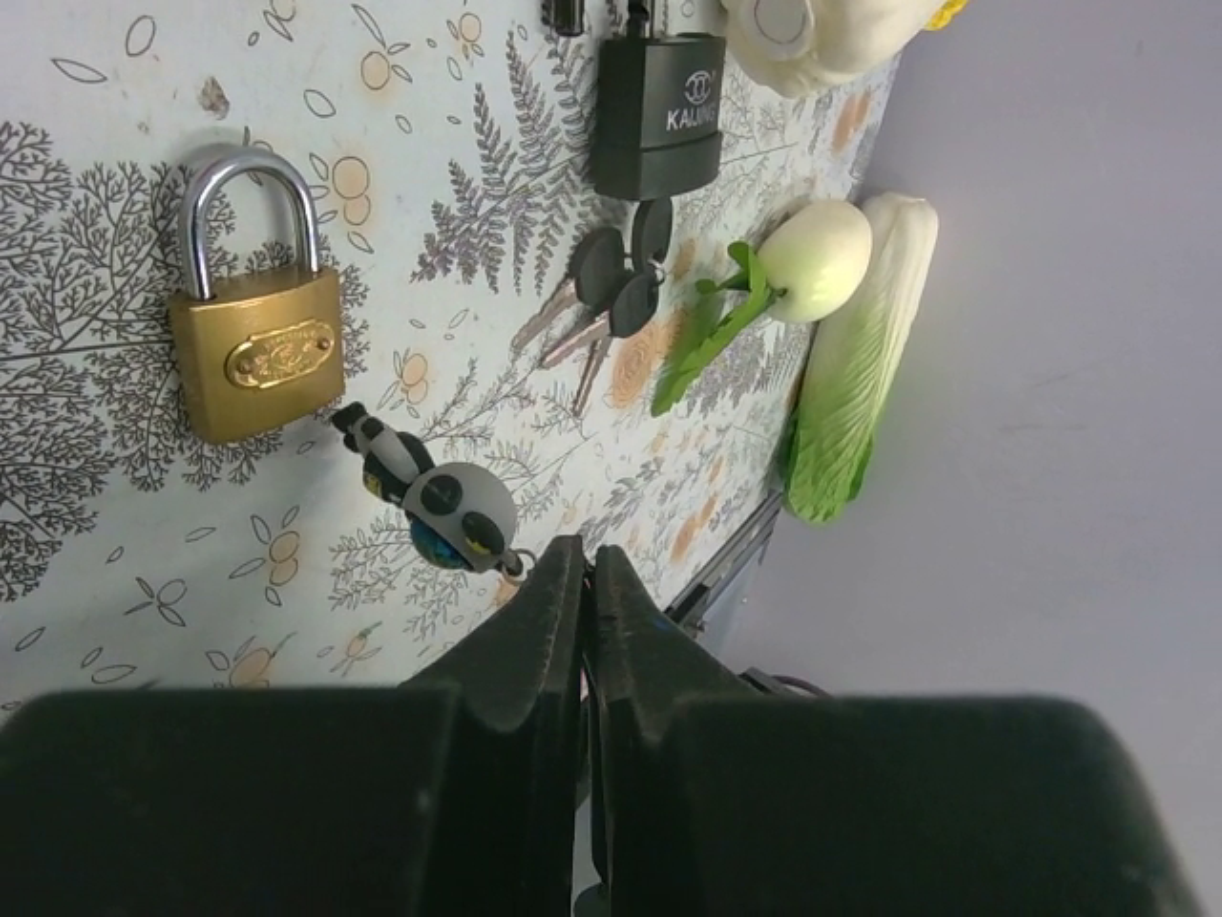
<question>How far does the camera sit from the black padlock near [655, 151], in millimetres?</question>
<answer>Roughly 244 mm.</answer>
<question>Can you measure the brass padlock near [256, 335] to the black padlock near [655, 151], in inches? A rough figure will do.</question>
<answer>Straight line: 6 in.</answer>
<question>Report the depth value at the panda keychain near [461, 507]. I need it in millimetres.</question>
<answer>That's 168 mm.</answer>
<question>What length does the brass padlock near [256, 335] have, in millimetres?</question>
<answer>Around 58 mm long.</answer>
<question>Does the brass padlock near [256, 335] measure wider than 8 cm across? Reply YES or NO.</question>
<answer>NO.</answer>
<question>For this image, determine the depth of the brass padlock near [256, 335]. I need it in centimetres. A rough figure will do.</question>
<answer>Somewhere near 15 cm.</answer>
